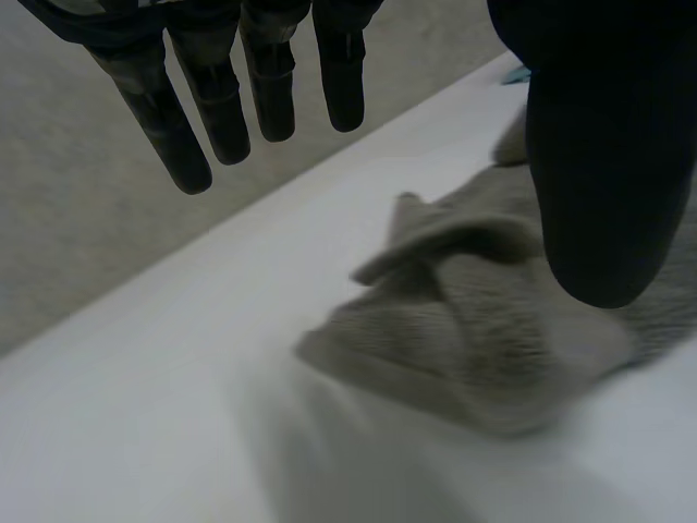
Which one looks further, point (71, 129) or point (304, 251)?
point (71, 129)

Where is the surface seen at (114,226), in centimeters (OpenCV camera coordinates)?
(-35.2, -5.9, 63.7)

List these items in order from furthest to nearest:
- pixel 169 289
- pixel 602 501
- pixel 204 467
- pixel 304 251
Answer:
pixel 169 289 → pixel 304 251 → pixel 204 467 → pixel 602 501

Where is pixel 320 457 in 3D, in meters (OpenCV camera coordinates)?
(-0.014, 0.091, 0.201)

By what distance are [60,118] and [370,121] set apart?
0.488 meters

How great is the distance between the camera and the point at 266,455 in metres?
0.217

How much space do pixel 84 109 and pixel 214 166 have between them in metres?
0.187

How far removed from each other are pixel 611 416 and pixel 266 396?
0.180 meters

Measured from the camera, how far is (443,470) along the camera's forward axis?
169 mm

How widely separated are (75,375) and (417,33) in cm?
77.3

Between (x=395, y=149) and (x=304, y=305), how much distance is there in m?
0.348

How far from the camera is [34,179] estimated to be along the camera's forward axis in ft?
1.897

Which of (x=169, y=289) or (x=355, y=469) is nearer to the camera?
(x=355, y=469)

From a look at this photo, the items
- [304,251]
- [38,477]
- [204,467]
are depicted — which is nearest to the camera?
[204,467]

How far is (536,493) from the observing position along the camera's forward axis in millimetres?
147

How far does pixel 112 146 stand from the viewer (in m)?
0.613

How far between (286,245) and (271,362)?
0.647 ft

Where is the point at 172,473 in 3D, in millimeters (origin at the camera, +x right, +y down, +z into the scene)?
(-99, 116, 237)

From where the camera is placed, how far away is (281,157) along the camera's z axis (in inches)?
28.79

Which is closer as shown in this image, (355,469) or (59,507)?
(355,469)

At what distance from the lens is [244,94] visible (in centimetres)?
67.7

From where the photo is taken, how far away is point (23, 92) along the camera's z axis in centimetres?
55.3

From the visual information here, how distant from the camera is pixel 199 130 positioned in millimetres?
660
